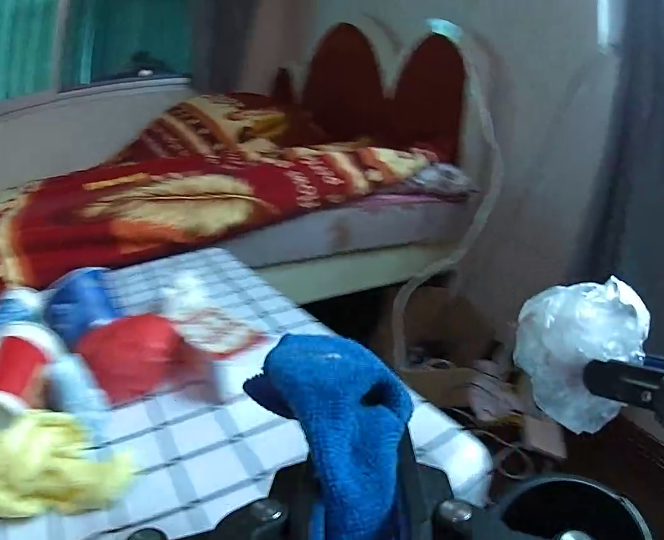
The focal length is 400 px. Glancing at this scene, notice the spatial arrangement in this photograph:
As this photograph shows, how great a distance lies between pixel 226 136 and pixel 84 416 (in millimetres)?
1328

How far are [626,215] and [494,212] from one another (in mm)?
455

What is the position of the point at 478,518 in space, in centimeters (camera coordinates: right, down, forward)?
(3.0, 5.0, 6.5)

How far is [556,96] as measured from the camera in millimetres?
807

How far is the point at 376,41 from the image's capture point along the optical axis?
1.269 metres

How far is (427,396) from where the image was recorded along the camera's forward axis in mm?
863

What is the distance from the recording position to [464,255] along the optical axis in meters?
1.114

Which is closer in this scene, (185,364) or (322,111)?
(185,364)

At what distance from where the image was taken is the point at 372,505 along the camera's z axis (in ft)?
0.264

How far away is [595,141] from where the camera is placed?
735mm

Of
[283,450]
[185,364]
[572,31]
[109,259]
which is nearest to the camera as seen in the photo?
[283,450]

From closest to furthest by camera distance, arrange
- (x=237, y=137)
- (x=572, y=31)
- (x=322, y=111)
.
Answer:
(x=572, y=31) → (x=237, y=137) → (x=322, y=111)

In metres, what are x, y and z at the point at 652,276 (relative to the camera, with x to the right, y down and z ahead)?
(0.567, -0.015, 0.534)

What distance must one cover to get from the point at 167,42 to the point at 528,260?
7.225 ft

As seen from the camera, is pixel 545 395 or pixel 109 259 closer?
pixel 545 395

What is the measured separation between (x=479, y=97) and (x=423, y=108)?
204 millimetres

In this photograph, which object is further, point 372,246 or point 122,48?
point 122,48

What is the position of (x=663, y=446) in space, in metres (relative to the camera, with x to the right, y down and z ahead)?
(0.794, 0.383, 0.618)

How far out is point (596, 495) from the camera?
1.233 ft

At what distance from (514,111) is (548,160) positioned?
168mm

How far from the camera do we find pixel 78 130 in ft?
5.203

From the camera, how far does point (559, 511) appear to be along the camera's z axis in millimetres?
408

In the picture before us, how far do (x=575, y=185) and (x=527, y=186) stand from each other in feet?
0.470
